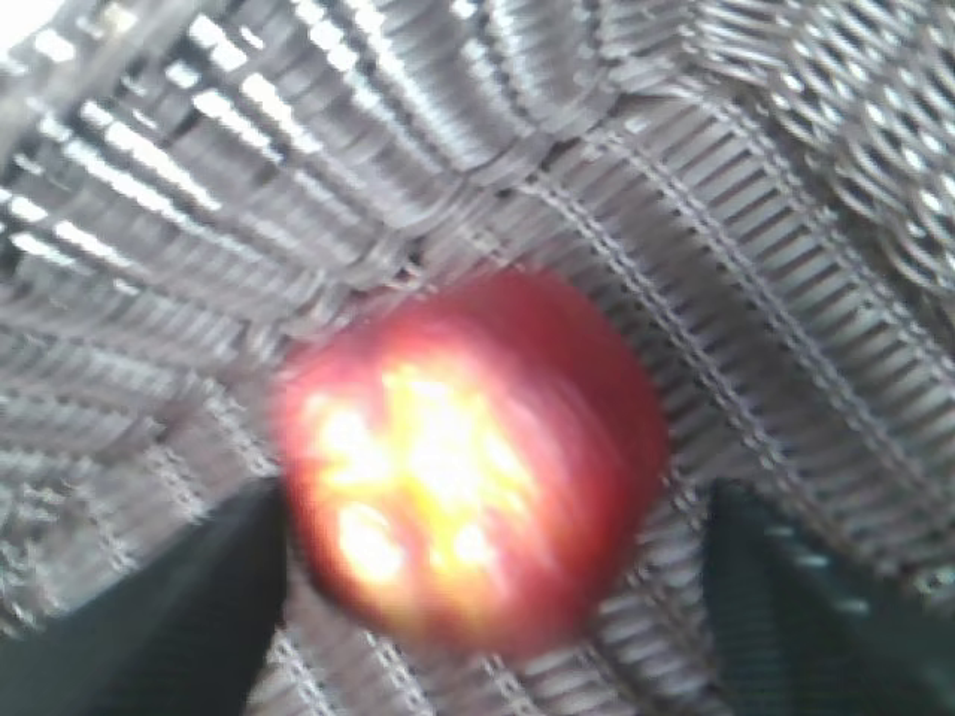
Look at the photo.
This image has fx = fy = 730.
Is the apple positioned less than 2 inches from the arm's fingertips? Yes
